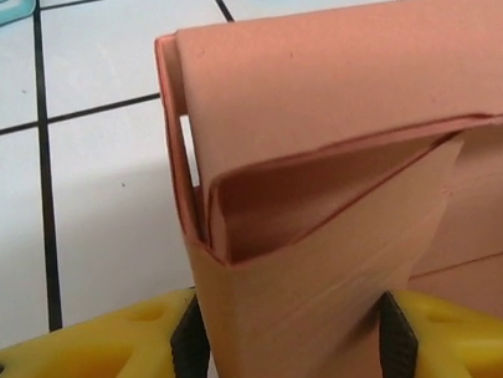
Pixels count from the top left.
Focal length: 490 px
1. If air were blown at the paper box at (374,129) from the photo's middle outward, which way would the paper box at (374,129) be pushed, left or right?
right
2. Is the paper box at (374,129)'s pixel x-coordinate greater than half the image width?
yes
